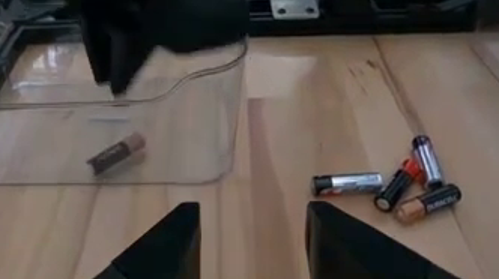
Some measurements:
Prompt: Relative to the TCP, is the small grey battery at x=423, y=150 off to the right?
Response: Yes

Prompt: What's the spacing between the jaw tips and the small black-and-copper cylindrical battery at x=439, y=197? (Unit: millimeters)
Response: 269 millimetres

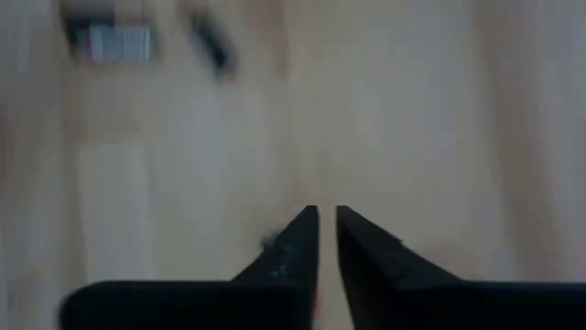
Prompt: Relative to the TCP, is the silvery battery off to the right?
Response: No

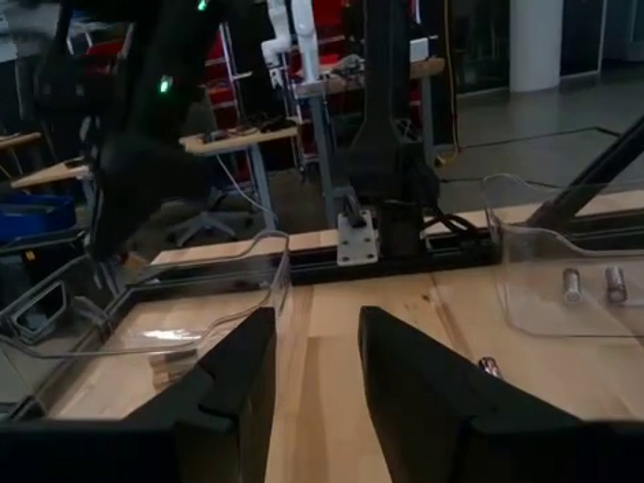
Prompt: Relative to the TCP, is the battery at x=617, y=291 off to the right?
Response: Yes

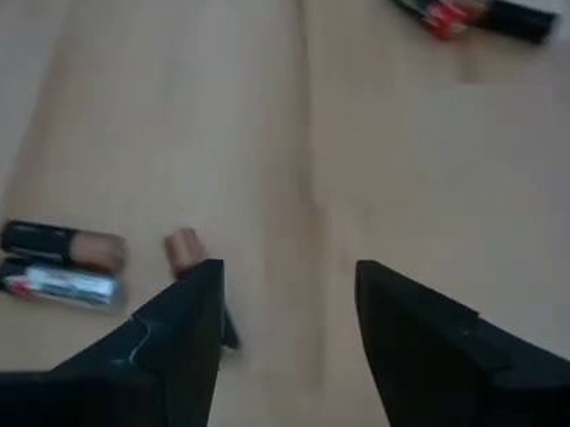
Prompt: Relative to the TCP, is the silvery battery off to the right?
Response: No

